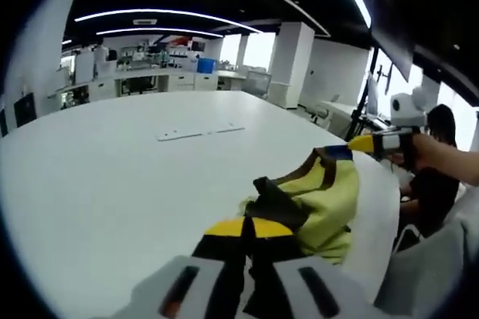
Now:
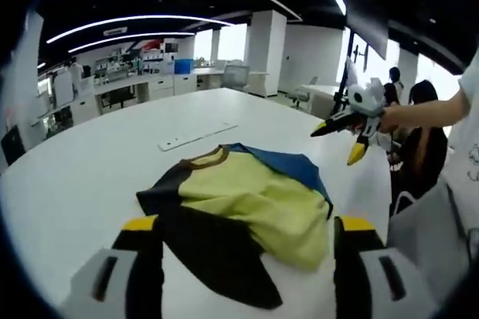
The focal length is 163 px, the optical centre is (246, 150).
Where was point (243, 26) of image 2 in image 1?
[272, 35]
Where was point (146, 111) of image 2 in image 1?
[158, 101]
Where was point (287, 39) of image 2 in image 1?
[313, 54]
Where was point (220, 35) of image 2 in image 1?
[248, 41]
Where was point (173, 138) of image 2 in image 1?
[172, 130]
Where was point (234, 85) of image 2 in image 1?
[254, 92]
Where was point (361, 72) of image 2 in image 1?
[382, 94]
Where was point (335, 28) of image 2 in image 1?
[362, 48]
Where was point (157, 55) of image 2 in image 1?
[183, 52]
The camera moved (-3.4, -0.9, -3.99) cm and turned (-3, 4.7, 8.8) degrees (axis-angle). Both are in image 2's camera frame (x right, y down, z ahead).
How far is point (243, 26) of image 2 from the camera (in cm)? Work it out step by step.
In image 1: (272, 35)
Lens distortion: too large to triangulate
Depth by eye ≈ 460.1 cm
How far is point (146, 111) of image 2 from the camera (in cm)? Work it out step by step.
In image 1: (158, 101)
Lens distortion: too large to triangulate
Depth by eye ≈ 69.0 cm
